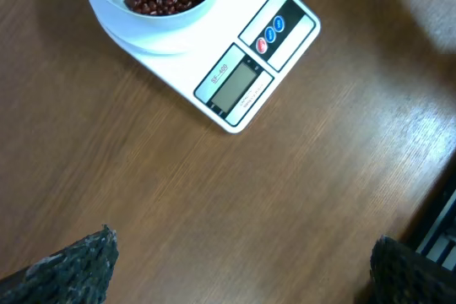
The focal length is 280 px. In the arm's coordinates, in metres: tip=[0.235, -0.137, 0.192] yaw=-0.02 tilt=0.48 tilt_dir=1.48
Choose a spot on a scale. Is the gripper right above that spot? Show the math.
Scale: at (225, 58)
Spot straight below the gripper: (241, 187)
Error right in the picture ≈ -0.017 m
Error up in the picture ≈ 0.132 m
Picture right, in the arm's axes = (cos(yaw), sin(yaw)) = (cos(-0.02), sin(-0.02)) = (1.000, -0.020)
Picture up, in the arm's axes = (-sin(yaw), cos(yaw)) = (0.020, 1.000)
Move = error right × picture right + error up × picture up = -0.017 × (1.000, -0.020) + 0.132 × (0.020, 1.000) = (-0.014, 0.132) m
New position = tip + move = (0.235, -0.137) + (-0.014, 0.132) = (0.221, -0.005) m
Length of the move = √((-0.014)² + 0.132²) = 0.133 m
Lined up (within 0.02 m)? 0.133 ≥ 0.02, so no
